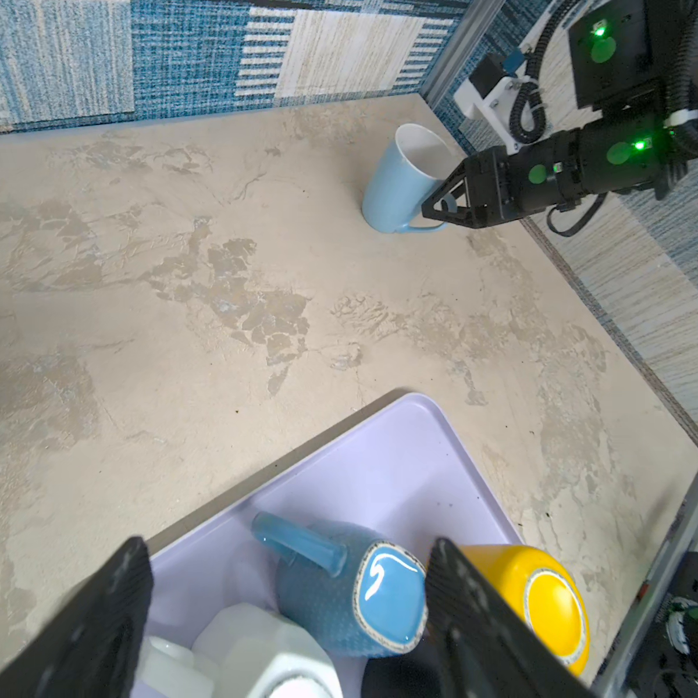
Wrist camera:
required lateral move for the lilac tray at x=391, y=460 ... Right
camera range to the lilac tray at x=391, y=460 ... 38.0 centimeters
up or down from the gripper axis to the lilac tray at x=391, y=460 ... Down
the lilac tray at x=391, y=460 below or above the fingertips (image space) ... Above
